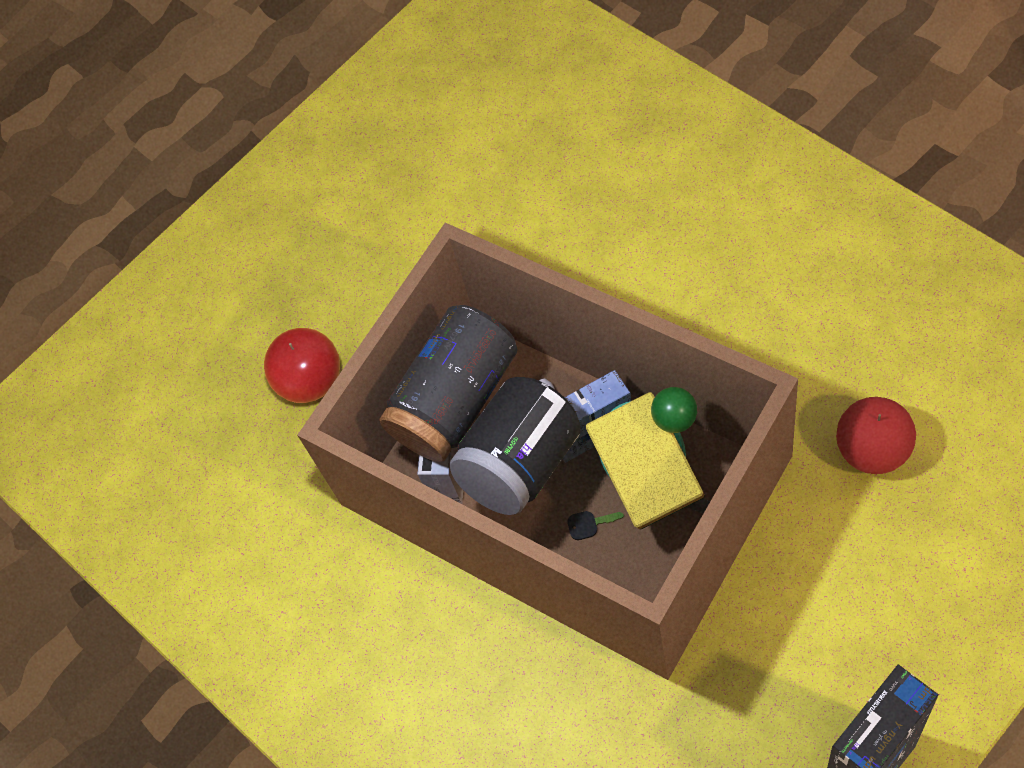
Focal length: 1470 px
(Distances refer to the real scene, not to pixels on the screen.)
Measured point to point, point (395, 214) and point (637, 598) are 61 centimetres apart.
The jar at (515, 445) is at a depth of 133 centimetres.
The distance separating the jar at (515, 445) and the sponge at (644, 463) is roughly 13 centimetres.
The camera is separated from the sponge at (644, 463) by 137 centimetres.
